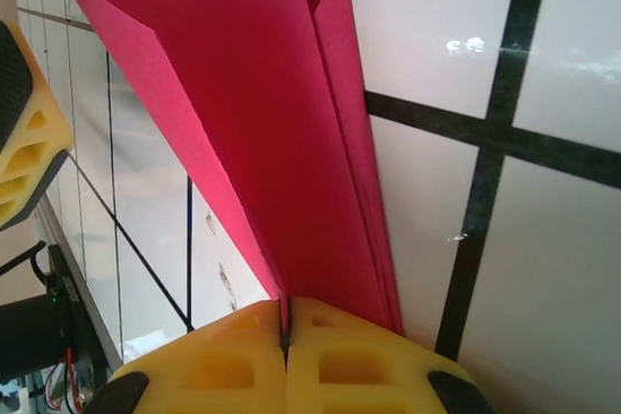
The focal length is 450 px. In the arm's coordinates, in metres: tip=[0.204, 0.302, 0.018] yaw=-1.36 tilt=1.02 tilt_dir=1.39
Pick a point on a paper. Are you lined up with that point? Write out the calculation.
Paper: at (230, 36)
Spot straight below the gripper: (322, 312)
Error right in the image: about -0.005 m
Error up in the image: about 0.059 m
Image right, in the arm's axes = (cos(yaw), sin(yaw)) = (cos(-1.36), sin(-1.36)) = (0.209, -0.978)
Image up, in the arm's axes = (-sin(yaw), cos(yaw)) = (0.978, 0.209)
Move = error right * image right + error up * image up = -0.005 * (0.209, -0.978) + 0.059 * (0.978, 0.209) = (0.057, 0.017) m
Target = tip + move = (0.204, 0.302) + (0.057, 0.017) = (0.261, 0.319) m
Distance to move = sqrt(0.057^2 + 0.017^2) = 0.059 m
Lined up (within 0.02 m)? 0.059 >= 0.02, so no
